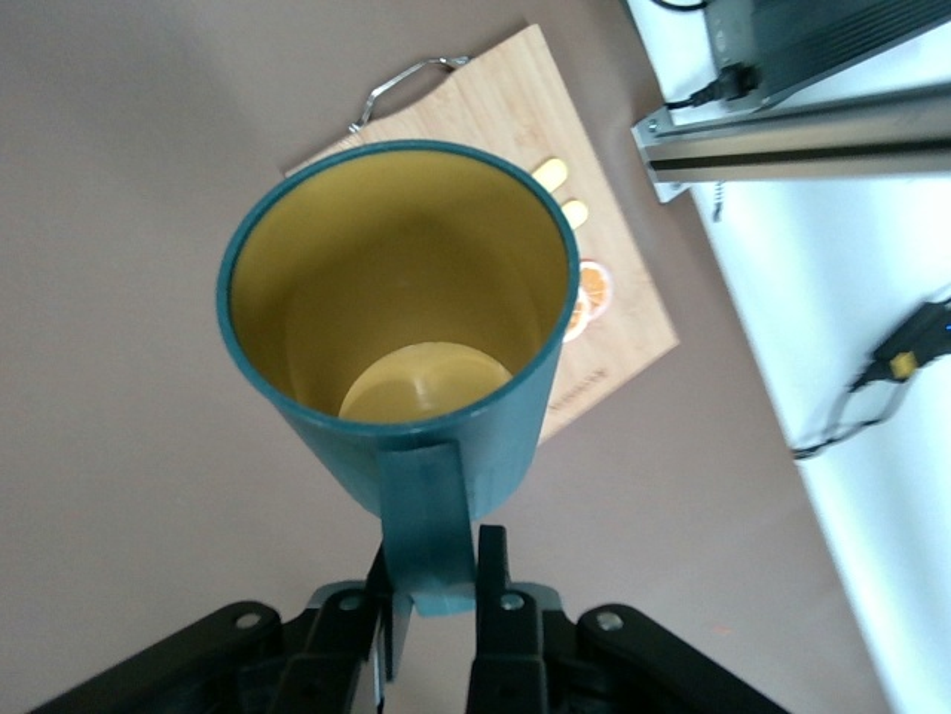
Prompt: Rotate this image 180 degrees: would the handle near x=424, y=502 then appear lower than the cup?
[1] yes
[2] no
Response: [2] no

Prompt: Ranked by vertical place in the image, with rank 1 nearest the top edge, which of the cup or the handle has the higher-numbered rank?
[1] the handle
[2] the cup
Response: [1] the handle

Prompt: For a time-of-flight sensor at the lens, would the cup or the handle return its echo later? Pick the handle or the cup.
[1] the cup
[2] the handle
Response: [1] the cup

